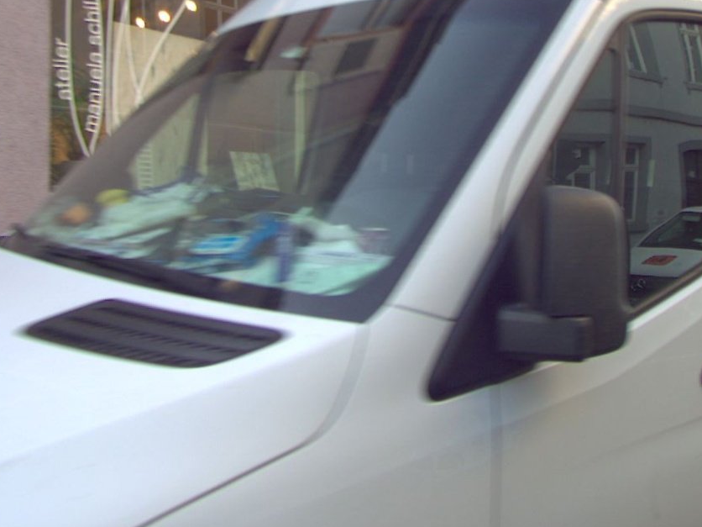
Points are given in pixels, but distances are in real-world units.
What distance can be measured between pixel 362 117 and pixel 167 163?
0.59 m

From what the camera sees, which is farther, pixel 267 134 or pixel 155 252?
pixel 267 134

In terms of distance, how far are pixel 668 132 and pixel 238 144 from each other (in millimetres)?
1054

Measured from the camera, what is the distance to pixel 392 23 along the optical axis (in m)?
1.95

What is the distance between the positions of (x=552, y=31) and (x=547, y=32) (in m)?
0.01

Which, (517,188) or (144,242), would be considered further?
(144,242)

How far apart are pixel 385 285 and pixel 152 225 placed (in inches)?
53.1

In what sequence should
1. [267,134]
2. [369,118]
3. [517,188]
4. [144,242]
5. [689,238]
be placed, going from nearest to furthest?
[517,188]
[369,118]
[144,242]
[267,134]
[689,238]

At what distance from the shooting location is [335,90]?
2037mm

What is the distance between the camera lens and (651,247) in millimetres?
2241

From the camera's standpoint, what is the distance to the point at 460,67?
1715mm

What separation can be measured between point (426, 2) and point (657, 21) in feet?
1.73

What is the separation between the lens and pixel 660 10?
1896 mm

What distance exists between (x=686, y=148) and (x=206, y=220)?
4.36ft

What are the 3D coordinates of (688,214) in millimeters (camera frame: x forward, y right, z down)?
(2048, 817, -115)

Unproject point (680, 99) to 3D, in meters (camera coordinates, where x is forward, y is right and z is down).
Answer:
(2.18, 0.85, -0.41)

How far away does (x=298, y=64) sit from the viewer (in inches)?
85.6

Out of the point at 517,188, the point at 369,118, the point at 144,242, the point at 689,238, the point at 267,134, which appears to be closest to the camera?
the point at 517,188

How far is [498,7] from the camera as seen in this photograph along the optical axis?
6.08ft

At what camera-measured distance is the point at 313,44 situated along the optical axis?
2.10m

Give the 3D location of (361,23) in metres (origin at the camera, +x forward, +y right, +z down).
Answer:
(2.05, 0.02, -0.57)

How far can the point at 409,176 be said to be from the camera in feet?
5.53

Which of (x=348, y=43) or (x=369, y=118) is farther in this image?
(x=348, y=43)
